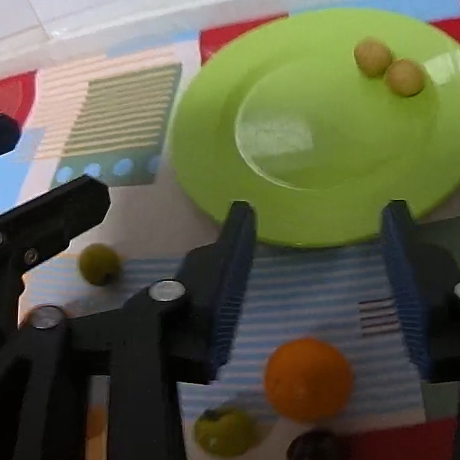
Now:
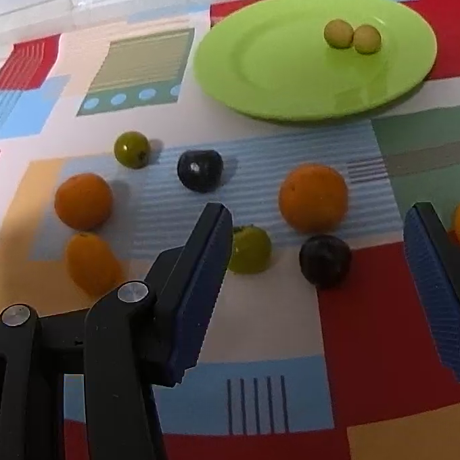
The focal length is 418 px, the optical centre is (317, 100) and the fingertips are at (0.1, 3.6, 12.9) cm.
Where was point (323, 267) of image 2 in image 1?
out of view
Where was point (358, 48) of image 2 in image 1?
[395, 86]
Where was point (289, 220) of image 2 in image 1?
[277, 407]
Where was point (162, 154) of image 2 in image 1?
[135, 266]
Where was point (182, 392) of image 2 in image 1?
out of view
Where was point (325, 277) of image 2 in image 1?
out of view
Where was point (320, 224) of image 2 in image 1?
[315, 415]
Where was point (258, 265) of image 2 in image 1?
[240, 446]
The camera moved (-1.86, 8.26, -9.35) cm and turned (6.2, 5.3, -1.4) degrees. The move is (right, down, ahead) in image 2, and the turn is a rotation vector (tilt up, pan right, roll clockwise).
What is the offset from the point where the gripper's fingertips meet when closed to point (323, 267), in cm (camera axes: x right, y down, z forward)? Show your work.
Same point in image 1: out of view, so can't triangulate
Depth ≈ 19.7 cm
Right of the camera ≈ 0.3 cm
Down from the camera ≈ 8.4 cm
From the fingertips = (right, down, depth) - fingertips = (0.3, 8.4, 19.7) - (0.1, 3.6, 12.9) = (0.2, 4.8, 6.8) cm
Between the fingers? no
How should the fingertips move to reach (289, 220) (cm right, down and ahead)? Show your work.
Same point in image 1: (277, 407)
Lens distortion: too large to triangulate
Depth ≈ 22.2 cm
Right of the camera ≈ -1.6 cm
Down from the camera ≈ 6.6 cm
From the fingertips = (right, down, depth) - fingertips = (-1.6, 6.6, 22.2) - (0.1, 3.6, 12.9) = (-1.7, 3.0, 9.3) cm
Between the fingers? no
